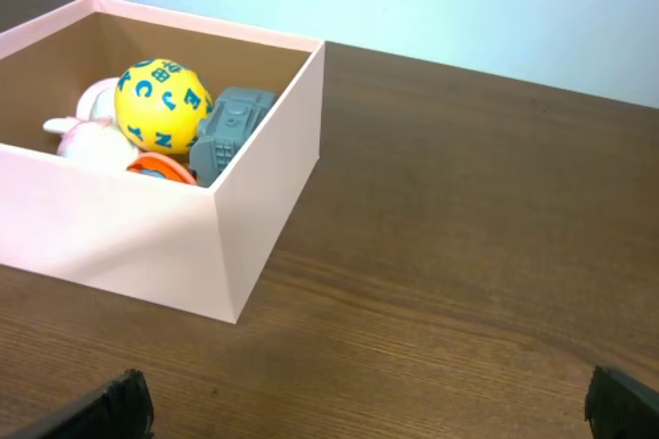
| hand-cam up/down offset from the gripper axis to the yellow ball seen at (163, 98) | 3.7 cm up |
| the yellow ball seen at (163, 98) approach depth from the fingertips | 22.3 cm |
| TCP lateral offset to the yellow ball seen at (163, 98) | 13.0 cm left |
